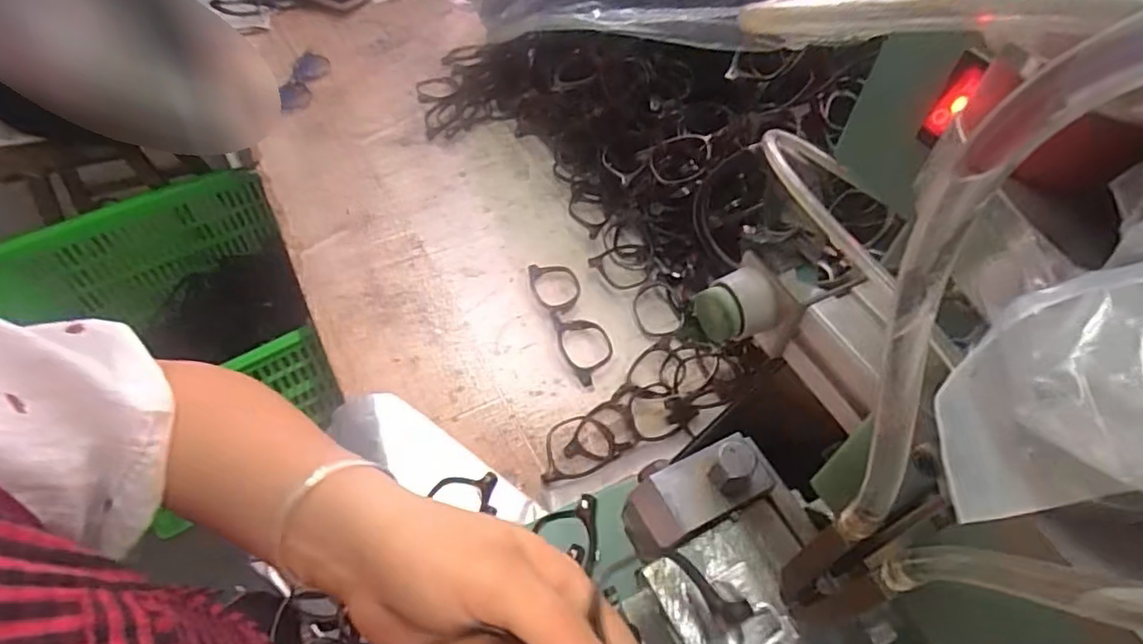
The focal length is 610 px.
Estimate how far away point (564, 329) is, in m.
0.624
